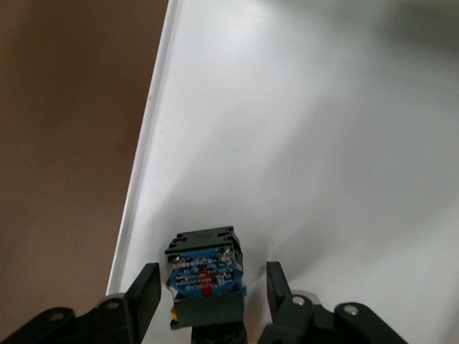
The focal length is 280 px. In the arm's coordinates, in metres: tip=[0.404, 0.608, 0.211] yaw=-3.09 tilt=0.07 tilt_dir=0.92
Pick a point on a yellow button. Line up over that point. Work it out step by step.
Yellow button: at (204, 267)
Spot straight below the gripper: (212, 274)
Offset right in the picture ~ -0.002 m
Offset up in the picture ~ 0.018 m
Picture right, in the arm's axes = (cos(yaw), sin(yaw)) = (cos(-3.09), sin(-3.09)) = (-0.999, -0.052)
Picture up, in the arm's axes = (-sin(yaw), cos(yaw)) = (0.052, -0.999)
Move = offset right * picture right + offset up * picture up = -0.002 * (-0.999, -0.052) + 0.018 * (0.052, -0.999) = (0.003, -0.018) m
Goal = tip + move = (0.404, 0.608) + (0.003, -0.018) = (0.407, 0.590) m
Distance to move = sqrt(0.003**2 + (-0.018)**2) = 0.018 m
Lined up already (within 0.02 m)? 0.018 < 0.02, so yes
